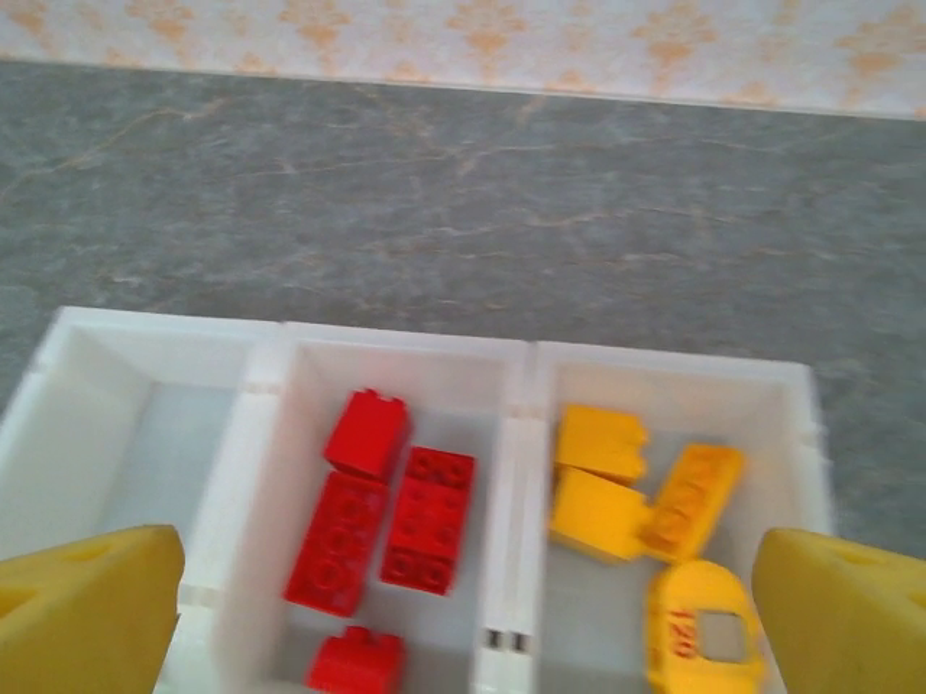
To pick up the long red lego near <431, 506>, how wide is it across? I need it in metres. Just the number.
0.033
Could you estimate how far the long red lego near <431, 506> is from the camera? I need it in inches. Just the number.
10.3
